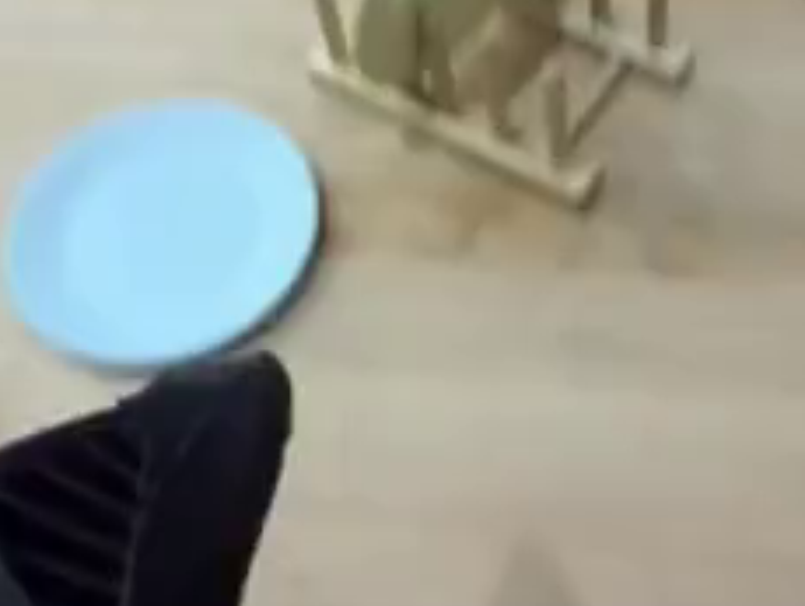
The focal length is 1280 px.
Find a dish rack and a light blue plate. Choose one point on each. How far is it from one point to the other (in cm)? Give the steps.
Dish rack: pixel (498, 47), depth ~ 50.6 cm
Light blue plate: pixel (166, 232), depth ~ 46.9 cm
Difference in the image plane ~ 14.1 cm
Depth difference = 50.6 - 46.9 = 3.7 cm
Distance = sqrt(difference in the image plane**2 + depth difference**2) = sqrt(14.1**2 + 3.7**2) = 14.6 cm
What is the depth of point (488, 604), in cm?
40.3
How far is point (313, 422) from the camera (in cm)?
43.5
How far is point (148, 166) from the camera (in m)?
0.484
